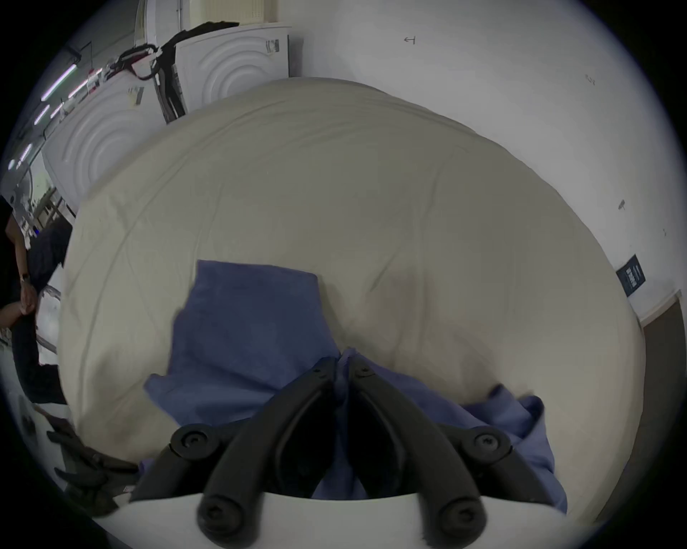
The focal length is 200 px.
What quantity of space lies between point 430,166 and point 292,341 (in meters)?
0.287

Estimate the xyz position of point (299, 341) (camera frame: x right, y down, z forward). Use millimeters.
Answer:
(-29, 44, 129)

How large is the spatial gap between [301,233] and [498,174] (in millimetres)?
388

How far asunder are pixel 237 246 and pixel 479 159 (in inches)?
17.28

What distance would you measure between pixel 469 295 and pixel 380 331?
91mm

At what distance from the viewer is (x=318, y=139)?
271 millimetres

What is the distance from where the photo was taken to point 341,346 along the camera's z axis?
138 millimetres

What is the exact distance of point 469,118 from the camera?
0.489 metres

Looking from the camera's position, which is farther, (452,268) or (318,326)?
(452,268)

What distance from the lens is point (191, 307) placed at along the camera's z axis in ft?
0.455

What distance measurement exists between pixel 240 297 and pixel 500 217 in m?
0.316

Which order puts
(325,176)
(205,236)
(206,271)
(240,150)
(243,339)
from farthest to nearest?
1. (240,150)
2. (325,176)
3. (205,236)
4. (206,271)
5. (243,339)

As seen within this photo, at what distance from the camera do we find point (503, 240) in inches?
7.76

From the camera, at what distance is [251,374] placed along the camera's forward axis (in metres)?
0.117

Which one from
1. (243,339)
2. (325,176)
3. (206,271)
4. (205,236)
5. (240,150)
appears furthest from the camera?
(240,150)

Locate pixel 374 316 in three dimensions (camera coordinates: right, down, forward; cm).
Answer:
(2.3, 3.1, 15.0)

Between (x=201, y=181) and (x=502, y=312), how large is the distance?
401mm

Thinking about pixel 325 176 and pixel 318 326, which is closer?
pixel 318 326

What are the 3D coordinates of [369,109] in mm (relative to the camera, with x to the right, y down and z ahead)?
(59, -382, 367)

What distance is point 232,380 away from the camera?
114mm

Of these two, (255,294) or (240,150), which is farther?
(240,150)

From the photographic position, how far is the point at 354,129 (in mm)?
295

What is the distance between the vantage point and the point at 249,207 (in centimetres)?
19.7
